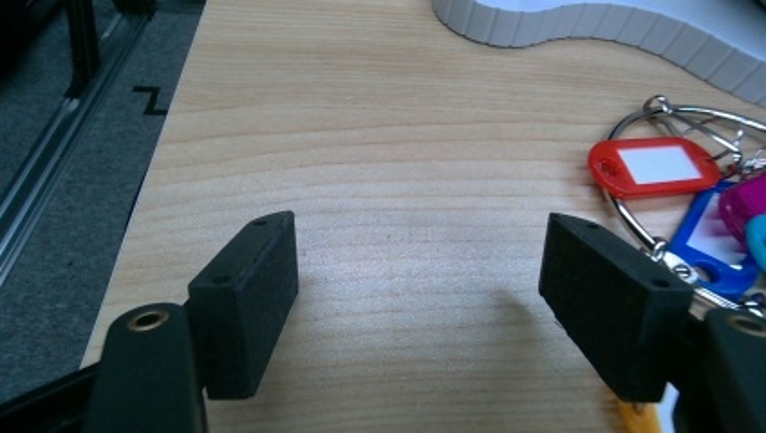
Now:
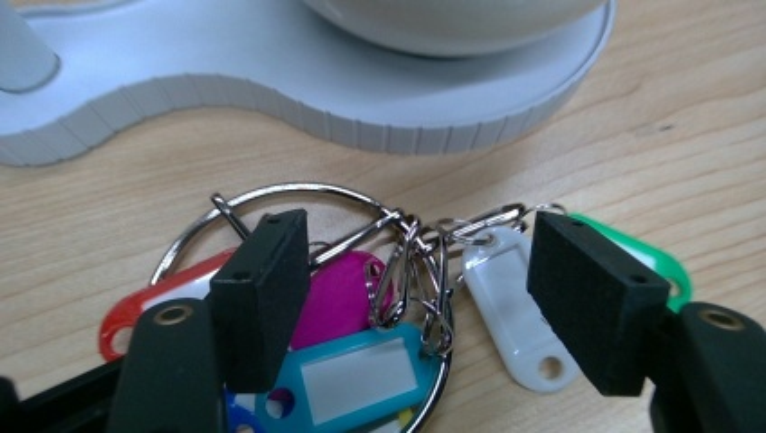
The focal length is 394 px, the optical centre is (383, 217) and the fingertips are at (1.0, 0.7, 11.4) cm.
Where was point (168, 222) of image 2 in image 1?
[599, 110]
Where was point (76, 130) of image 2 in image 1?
[542, 25]
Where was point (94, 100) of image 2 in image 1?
[565, 5]
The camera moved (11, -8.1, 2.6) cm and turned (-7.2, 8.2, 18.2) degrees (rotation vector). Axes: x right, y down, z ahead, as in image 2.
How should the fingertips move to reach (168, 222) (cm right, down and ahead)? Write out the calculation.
Match in image 1: (599, 110)
Lens distortion: small
Without the rotation = (599, 110) rotated by (7.2, -8.2, -18.2) degrees = (490, 9)
Shift in x = 490 − 168 = 322 px
Pixels from centre = 490 − 383 = 107 px
Depth = (focal length × move right − pixels from centre × move ahead) / shift = (394 × 11 − 107 × 2.6) / 322 = (4334 − 278.2) / 322 = 4055.8 / 322 = 12.6 cm
Right of the camera = (x − centre x) × depth / focal length = (168 − 383) × 12.6 / 394 = -6.9 cm
Down from the camera = (y − centre y) × depth / focal length = (222 − 217) × 12.6 / 394 = 0.2 cm
From the fingertips = (right, down, depth) − fingertips = (-6.9, 0.2, 12.6) − (1.0, 0.7, 11.4) = (-7.9, -0.5, 1.2) cm
Is that point where the fingertips would close? no
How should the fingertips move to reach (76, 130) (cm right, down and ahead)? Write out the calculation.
Match in image 1: (542, 25)
Lens distortion: small
Without the rotation = (542, 25) rotated by (7.2, -8.2, -18.2) degrees = (413, -66)
Shift in x = 413 − 76 = 337 px
Pixels from centre = 413 − 383 = 30 px
Depth = (focal length × move right − pixels from centre × move ahead) / shift = (394 × 11 − 30 × 2.6) / 337 = (4334 − 78) / 337 = 4256 / 337 = 12.6 cm
Right of the camera = (x − centre x) × depth / focal length = (76 − 383) × 12.6 / 394 = -9.8 cm
Down from the camera = (y − centre y) × depth / focal length = (130 − 217) × 12.6 / 394 = -2.8 cm
From the fingertips = (right, down, depth) − fingertips = (-9.8, -2.8, 12.6) − (1.0, 0.7, 11.4) = (-10.8, -3.5, 1.2) cm
Is that point where the fingertips would close? no
